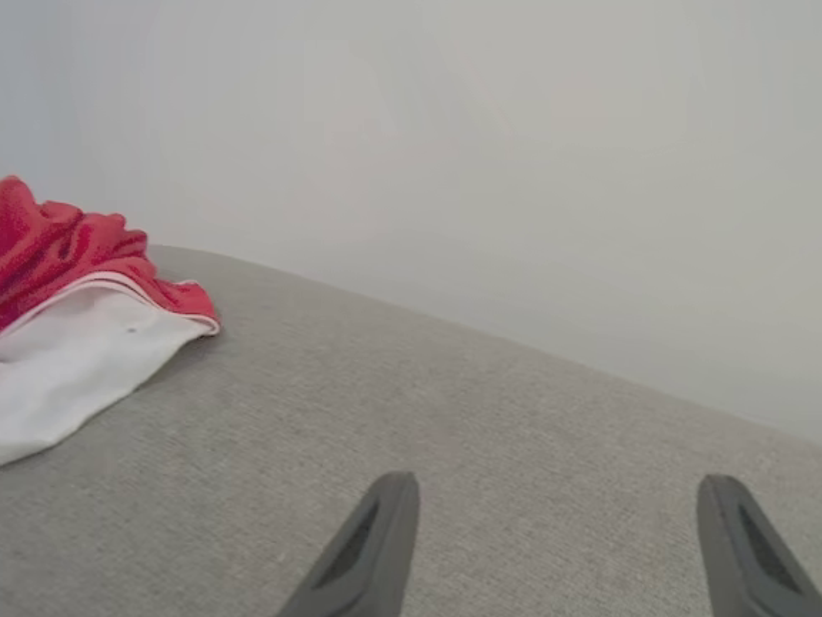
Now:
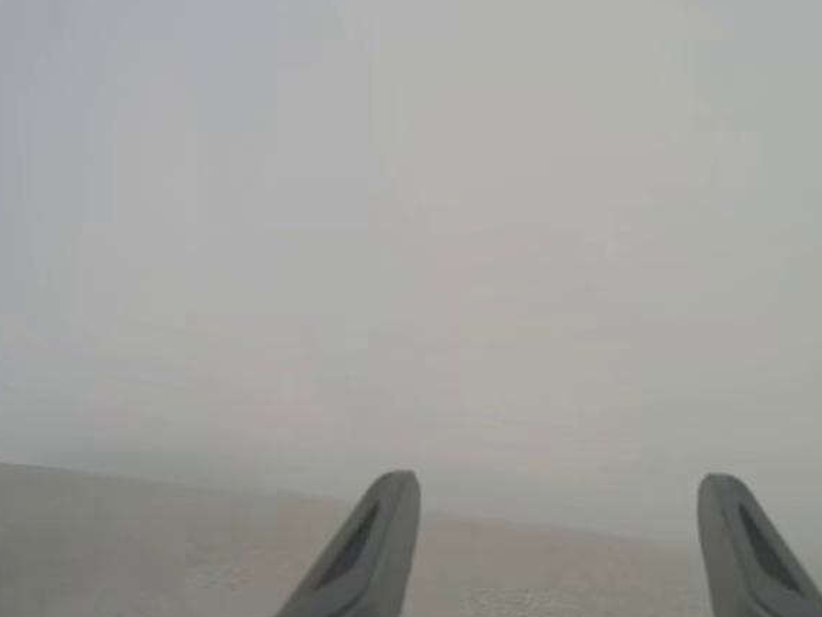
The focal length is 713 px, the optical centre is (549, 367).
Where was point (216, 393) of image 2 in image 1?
[490, 221]
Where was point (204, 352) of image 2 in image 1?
[484, 168]
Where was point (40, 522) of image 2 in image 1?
[286, 333]
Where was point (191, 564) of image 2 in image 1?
[445, 427]
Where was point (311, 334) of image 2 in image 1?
[614, 160]
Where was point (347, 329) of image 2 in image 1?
[661, 157]
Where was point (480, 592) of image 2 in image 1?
out of view
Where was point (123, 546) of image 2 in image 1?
[369, 383]
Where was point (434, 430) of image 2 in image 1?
[747, 309]
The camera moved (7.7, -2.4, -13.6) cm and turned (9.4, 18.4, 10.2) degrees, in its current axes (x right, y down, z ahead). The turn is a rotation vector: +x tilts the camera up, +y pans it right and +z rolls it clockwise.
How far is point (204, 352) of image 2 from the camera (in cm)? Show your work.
In image 1: (484, 168)
Lens distortion: small
With the camera's turn undone = (484, 168) rotated by (-9.4, -18.4, -10.2) degrees = (217, 314)
Disparity in y = 314 − 352 = -38 px
Pixels from centre = 314 − 367 = -53 px
Depth = (focal length × move down − pixels from centre × move ahead) ÷ disparity = (713 × (-2.4) − (-53) × (-13.6)) ÷ (-38) = (-1711.2 − 720.8) ÷ (-38) = -2432 ÷ (-38) = 64.0 cm
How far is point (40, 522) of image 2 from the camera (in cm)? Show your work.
In image 1: (286, 333)
Lens distortion: too large to triangulate
Depth by eye ≈ 44.9 cm
